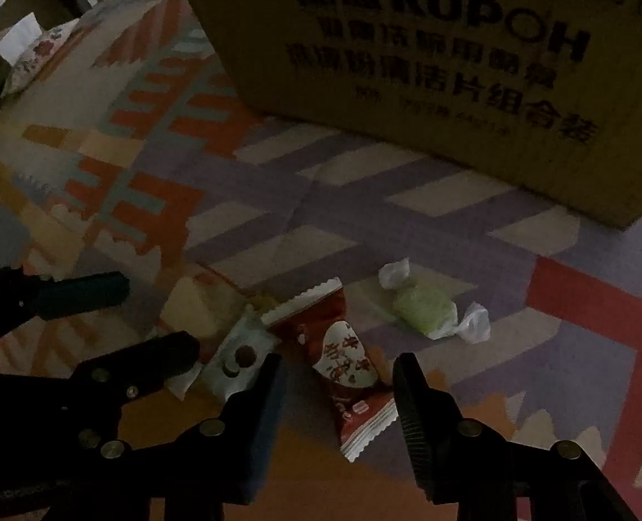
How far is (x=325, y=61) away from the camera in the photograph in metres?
0.133

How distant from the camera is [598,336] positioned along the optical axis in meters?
0.114

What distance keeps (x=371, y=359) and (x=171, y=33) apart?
0.393 m

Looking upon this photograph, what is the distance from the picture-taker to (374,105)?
14.7 centimetres

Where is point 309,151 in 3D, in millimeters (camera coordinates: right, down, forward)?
(-7, -60, 183)

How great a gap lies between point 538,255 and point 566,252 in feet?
0.052

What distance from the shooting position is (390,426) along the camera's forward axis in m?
0.125

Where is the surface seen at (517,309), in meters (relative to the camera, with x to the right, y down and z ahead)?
(0.083, 0.020, 0.129)

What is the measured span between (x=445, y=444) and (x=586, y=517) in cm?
4.0

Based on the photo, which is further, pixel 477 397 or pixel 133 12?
pixel 133 12

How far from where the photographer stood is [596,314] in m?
0.118

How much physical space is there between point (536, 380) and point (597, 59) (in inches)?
4.82

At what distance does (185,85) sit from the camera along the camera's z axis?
0.800 feet

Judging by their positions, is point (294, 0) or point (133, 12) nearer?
point (294, 0)

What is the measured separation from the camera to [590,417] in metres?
0.103

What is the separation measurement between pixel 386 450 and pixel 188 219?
0.156 metres

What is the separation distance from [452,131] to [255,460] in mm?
143

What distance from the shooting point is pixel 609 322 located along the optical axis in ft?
0.375

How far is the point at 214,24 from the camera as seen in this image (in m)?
0.135

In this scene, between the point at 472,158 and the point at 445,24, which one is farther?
the point at 472,158

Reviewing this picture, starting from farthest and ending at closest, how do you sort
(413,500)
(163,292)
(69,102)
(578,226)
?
(69,102), (163,292), (578,226), (413,500)

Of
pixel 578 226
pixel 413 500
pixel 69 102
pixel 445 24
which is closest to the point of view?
pixel 445 24

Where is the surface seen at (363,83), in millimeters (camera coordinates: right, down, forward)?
(18, -78, 136)
